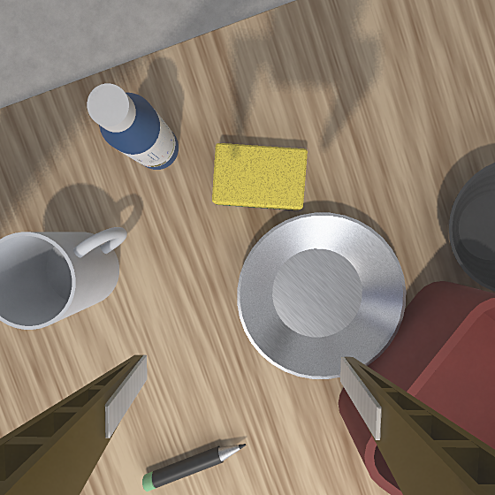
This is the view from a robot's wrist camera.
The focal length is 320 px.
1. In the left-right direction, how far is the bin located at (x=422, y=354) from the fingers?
right by 0.153 m
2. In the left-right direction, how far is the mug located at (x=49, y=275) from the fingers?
left by 0.211 m
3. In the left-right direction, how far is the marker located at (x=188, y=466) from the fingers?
left by 0.060 m
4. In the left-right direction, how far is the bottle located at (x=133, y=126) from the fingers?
left by 0.085 m
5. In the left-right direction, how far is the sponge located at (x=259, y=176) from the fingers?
right by 0.014 m
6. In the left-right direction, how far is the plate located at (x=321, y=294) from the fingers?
right by 0.081 m
